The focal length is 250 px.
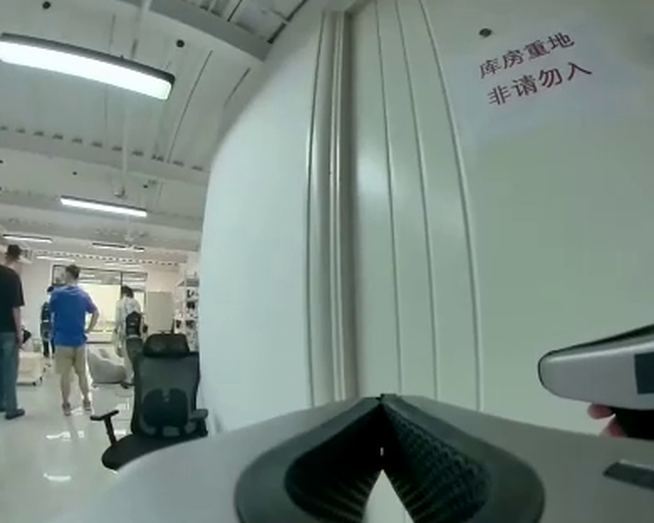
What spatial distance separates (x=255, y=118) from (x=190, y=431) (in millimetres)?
1824

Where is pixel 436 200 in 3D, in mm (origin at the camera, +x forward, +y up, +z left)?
(424, 114, -195)

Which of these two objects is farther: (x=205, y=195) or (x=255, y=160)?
(x=205, y=195)

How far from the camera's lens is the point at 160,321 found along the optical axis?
4.43 metres

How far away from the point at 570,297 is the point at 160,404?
1967 mm

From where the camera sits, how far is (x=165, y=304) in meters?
4.54

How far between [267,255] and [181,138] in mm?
2281

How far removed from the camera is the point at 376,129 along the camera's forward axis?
0.57 meters

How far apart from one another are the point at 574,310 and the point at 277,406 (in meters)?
0.78

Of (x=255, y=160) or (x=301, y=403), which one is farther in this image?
(x=255, y=160)

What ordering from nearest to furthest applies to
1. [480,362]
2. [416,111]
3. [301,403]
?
[480,362]
[416,111]
[301,403]

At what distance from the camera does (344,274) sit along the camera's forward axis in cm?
57.1

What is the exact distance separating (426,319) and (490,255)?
0.515 ft

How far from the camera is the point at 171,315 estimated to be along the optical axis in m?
4.56

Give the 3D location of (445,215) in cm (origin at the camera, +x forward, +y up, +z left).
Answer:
(40.7, 8.3, -20.4)

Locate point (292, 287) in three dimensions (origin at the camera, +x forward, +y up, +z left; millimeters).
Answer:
(687, -70, 93)

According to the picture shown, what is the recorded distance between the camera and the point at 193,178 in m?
2.93

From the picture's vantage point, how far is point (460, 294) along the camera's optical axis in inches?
14.57

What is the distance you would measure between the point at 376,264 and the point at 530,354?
33.5 cm

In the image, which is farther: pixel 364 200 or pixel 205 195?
pixel 205 195

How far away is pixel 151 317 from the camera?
14.313 feet

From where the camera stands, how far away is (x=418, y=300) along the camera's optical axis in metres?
0.43

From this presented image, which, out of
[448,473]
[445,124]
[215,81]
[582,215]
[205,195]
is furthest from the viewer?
[205,195]
